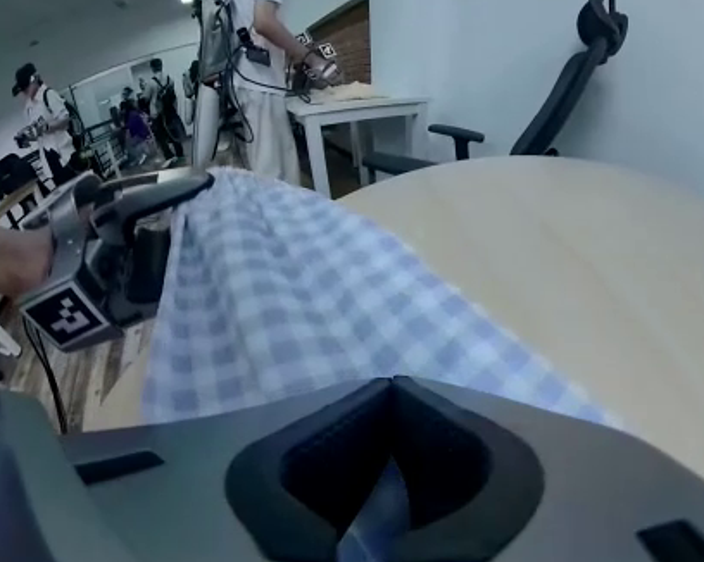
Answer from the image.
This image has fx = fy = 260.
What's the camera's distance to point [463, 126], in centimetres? Point [463, 126] sits about 103.2 cm away.
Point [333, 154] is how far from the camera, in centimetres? It's roughly 279.6 cm from the lens.
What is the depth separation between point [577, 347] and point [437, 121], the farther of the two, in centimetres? By about 105.6 cm.
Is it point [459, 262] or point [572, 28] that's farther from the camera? Farther: point [572, 28]
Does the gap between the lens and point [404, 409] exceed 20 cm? no
